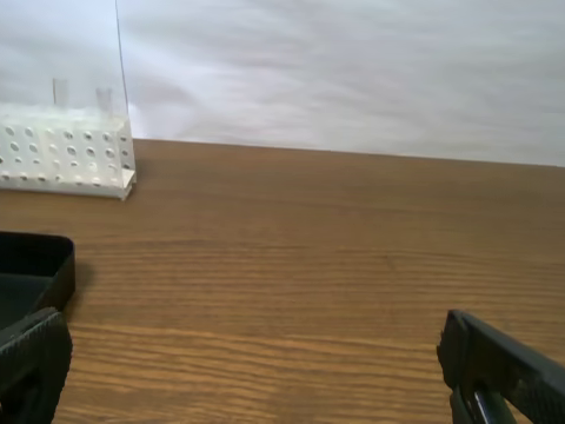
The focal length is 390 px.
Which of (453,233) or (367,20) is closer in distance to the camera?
(453,233)

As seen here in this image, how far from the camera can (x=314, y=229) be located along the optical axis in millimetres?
443

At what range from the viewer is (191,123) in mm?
600

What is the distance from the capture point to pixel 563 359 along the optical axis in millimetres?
320

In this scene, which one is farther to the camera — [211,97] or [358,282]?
[211,97]

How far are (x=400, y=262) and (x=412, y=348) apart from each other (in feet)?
0.363

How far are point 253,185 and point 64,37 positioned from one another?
0.344 m

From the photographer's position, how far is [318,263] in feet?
1.288

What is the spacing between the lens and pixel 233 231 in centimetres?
42.2

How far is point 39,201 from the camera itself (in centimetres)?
43.1

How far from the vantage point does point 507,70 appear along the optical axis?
576 millimetres

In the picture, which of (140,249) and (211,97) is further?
(211,97)

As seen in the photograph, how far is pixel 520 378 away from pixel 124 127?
1.446 ft

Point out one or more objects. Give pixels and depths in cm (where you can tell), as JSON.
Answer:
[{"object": "rack", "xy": [50, 147], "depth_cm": 41.8}, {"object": "tray", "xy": [57, 265]}]

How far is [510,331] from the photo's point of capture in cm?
34.1

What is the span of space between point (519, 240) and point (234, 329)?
0.357 meters

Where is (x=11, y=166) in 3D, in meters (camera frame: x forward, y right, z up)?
(0.427, -0.318, 0.053)

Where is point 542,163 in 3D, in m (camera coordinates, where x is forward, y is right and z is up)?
(0.663, 0.428, 0.081)
